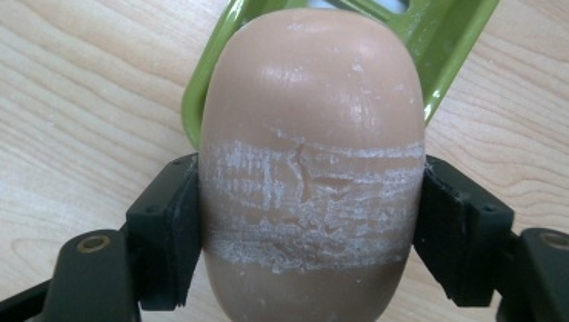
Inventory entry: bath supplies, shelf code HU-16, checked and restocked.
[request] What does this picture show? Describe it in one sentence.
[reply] A black gripper's fingers are on either side of a rounded tan bar with white, cracked markings, above a green dish on a light wood-grain surface.
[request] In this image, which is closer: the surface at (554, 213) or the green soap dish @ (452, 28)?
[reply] The green soap dish @ (452, 28).
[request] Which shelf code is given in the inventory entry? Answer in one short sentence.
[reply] The shelf code is HU-16.
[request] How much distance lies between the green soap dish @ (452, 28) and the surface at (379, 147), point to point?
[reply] Approximately 11.1 centimeters.
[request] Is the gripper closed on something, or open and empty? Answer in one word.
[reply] Closed
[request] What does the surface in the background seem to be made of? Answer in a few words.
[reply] Light wood or wood-look laminate
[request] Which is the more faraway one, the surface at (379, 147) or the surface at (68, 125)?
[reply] The surface at (68, 125).
